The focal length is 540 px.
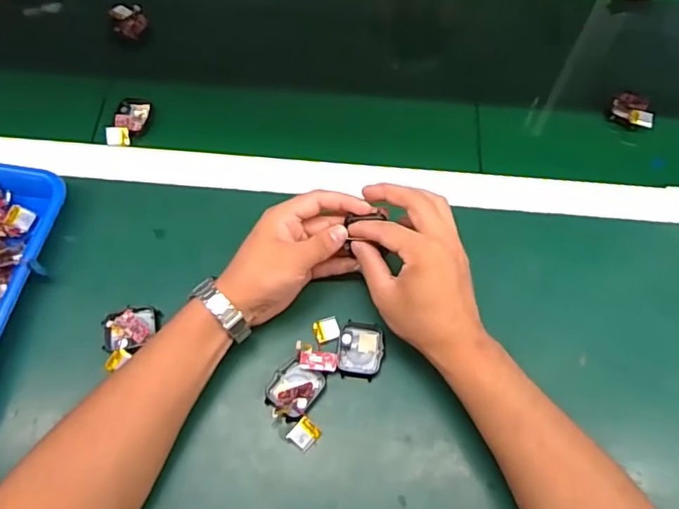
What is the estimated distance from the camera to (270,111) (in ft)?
2.056

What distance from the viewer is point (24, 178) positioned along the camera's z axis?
50.5 centimetres

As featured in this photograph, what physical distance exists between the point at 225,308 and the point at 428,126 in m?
0.334

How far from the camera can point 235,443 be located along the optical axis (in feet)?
1.412

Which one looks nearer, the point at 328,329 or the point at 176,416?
the point at 176,416

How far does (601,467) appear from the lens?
1.184 feet

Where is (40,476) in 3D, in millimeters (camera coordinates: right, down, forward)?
(-193, 143, 350)

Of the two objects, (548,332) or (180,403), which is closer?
(180,403)

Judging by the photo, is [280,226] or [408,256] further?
[280,226]

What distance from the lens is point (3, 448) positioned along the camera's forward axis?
428 millimetres

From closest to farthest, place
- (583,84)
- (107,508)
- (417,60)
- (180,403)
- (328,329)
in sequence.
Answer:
(107,508) → (180,403) → (328,329) → (583,84) → (417,60)

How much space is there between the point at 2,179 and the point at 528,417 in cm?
50.4

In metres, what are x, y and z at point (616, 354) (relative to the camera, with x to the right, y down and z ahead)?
(0.235, 0.085, 0.458)

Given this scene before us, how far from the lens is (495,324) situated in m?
0.472

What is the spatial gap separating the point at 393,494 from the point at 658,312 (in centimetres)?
27.7

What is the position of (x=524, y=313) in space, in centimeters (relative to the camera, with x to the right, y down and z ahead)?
(16.4, 5.2, 47.9)

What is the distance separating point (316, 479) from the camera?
413mm

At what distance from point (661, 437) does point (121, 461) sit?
40.8cm

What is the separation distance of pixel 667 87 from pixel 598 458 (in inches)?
26.29

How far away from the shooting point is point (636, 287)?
1.576 ft

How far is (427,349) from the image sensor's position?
1.295ft

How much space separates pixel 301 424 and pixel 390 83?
0.846 m

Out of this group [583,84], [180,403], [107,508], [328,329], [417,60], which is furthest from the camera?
[417,60]
